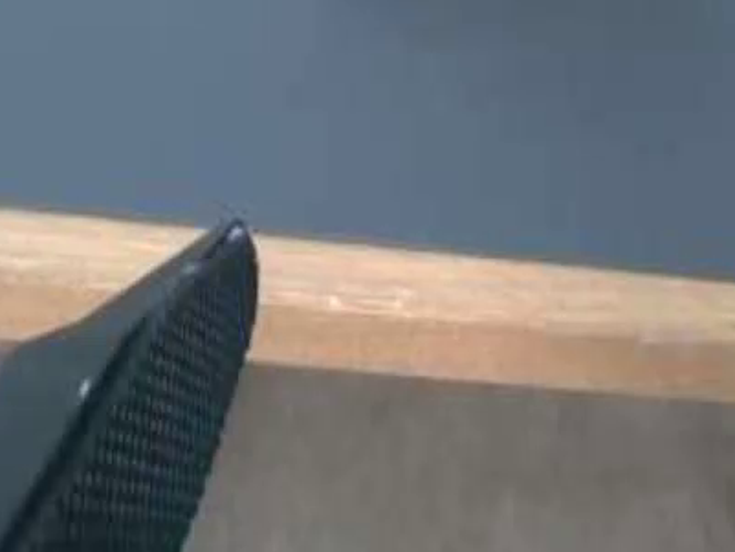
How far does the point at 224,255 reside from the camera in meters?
0.115

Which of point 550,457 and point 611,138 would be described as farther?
point 550,457

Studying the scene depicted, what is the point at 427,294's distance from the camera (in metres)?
0.250

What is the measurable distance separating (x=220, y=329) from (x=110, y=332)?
0.017 metres

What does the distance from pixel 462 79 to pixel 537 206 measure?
0.186ft

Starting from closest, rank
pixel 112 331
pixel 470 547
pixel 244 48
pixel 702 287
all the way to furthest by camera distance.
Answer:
pixel 112 331
pixel 702 287
pixel 244 48
pixel 470 547

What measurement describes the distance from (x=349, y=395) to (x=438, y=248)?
3.087 feet

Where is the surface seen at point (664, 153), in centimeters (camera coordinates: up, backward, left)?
(3.0, -28.4, -9.9)

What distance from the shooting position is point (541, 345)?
0.800 feet

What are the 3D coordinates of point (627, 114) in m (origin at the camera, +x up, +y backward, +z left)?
(0.041, -0.297, -0.090)

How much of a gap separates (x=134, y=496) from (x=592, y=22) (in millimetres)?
272

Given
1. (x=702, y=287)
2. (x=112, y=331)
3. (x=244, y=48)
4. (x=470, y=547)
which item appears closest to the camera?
(x=112, y=331)

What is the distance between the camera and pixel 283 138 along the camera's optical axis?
0.294 m

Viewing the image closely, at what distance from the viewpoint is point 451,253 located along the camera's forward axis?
0.260m

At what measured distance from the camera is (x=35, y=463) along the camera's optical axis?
3.37 inches

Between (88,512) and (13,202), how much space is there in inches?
8.19

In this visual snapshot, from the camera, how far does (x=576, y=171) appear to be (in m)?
0.280

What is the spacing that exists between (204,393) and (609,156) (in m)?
0.203

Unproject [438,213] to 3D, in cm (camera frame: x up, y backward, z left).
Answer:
(1.4, -27.0, -2.2)

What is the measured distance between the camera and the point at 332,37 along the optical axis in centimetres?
32.8

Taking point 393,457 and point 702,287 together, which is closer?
point 702,287

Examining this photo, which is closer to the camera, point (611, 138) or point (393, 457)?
point (611, 138)

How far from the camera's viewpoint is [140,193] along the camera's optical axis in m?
0.280
